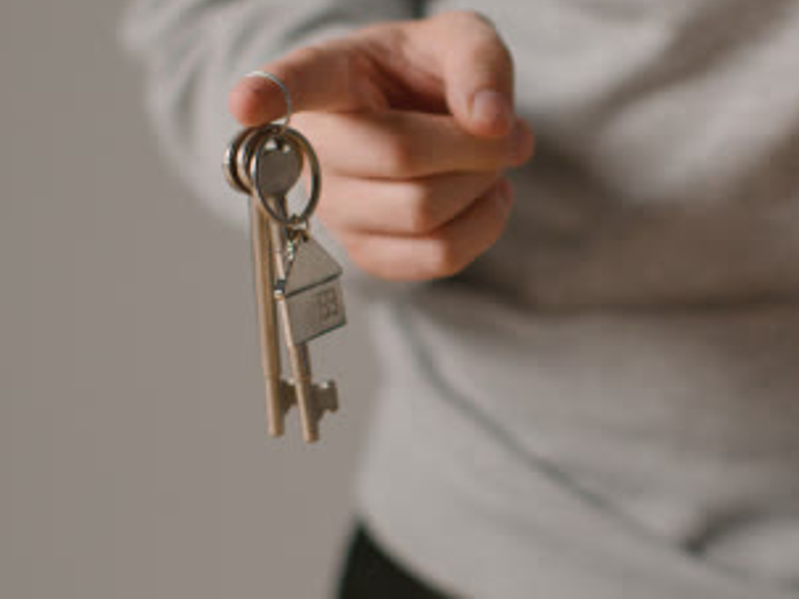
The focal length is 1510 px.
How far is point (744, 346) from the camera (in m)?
0.51
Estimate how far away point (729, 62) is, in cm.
49.0
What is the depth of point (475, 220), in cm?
39.9
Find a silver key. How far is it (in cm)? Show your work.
Location: (286, 270)
Edge pixels: (267, 125), (309, 439)
Apparent size = sqrt((309 - 267)**2 + (439 - 125)**2) = 317 px
Actual size ~ 7.3 cm
Distance from the camera = focal length * actual size / apparent size = 1510 * 7.3 / 317 = 34.8 cm
